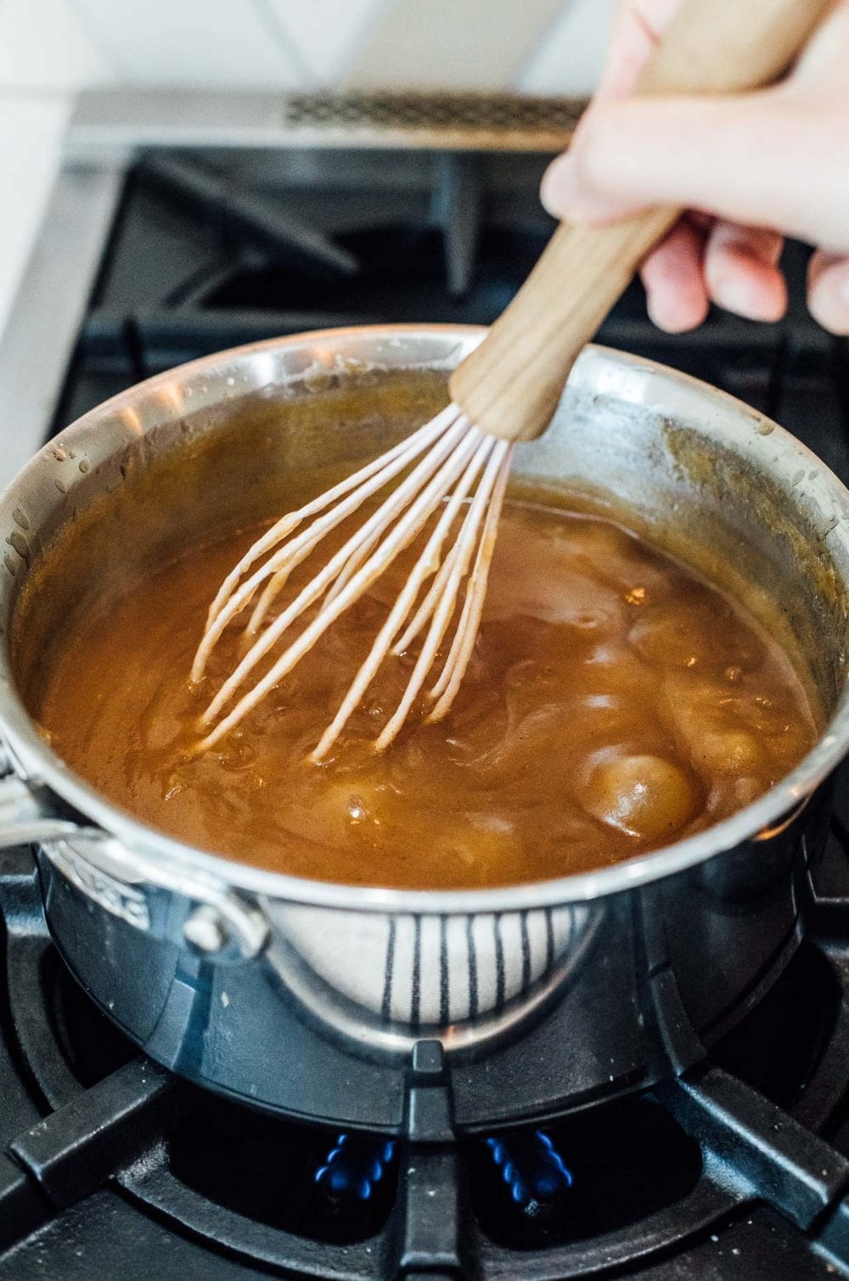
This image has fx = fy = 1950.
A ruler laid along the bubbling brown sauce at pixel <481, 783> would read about 18.6cm.
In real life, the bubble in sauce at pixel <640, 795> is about 2.7cm long.
